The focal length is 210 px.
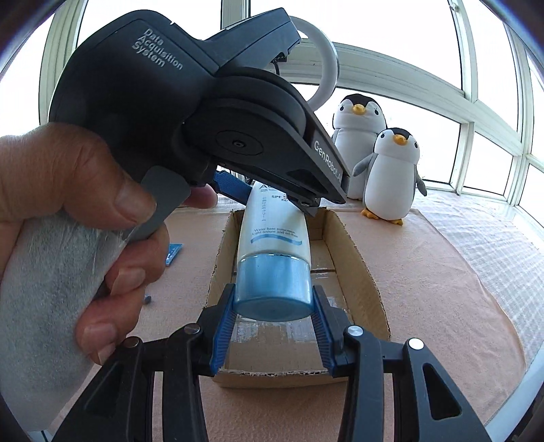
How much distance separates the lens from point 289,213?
13.5 centimetres

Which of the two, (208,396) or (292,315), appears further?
(208,396)

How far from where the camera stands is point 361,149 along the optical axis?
1.506ft

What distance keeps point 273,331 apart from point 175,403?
0.676ft

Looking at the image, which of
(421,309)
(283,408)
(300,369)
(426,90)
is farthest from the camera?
(426,90)

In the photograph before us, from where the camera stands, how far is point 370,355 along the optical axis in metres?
0.06

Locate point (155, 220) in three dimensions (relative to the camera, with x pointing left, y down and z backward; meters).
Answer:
(0.043, -0.006, -0.069)

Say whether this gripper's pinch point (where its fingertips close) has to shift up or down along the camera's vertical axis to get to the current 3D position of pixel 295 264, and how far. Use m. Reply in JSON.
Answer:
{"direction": "up", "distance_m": 0.021}

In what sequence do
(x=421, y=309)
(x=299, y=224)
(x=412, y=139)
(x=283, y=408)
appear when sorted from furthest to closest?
(x=412, y=139), (x=421, y=309), (x=283, y=408), (x=299, y=224)

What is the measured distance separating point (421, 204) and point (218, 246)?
1.921 feet

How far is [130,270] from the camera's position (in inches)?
2.42

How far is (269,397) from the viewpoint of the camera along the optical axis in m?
0.17

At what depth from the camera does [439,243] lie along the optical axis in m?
0.36

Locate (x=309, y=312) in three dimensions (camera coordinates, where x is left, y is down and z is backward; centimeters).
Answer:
(-1.9, 4.1, -10.6)

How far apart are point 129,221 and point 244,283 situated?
0.223ft

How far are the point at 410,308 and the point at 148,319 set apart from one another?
378mm

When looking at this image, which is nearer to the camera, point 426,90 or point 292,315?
point 292,315

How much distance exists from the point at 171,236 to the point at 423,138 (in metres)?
0.86

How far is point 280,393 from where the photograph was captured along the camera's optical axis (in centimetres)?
16.9

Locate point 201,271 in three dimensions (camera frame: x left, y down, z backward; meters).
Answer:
(0.117, 0.059, -0.328)

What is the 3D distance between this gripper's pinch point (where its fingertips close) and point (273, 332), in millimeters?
129

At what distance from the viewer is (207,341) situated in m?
0.07

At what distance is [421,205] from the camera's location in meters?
0.52

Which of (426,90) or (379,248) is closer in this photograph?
(379,248)

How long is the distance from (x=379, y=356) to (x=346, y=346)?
16mm

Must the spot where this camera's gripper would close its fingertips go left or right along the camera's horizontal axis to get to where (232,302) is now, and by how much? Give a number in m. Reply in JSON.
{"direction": "left", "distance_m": 0.022}

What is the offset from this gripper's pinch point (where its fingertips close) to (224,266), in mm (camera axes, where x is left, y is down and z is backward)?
(64, 3, -135)
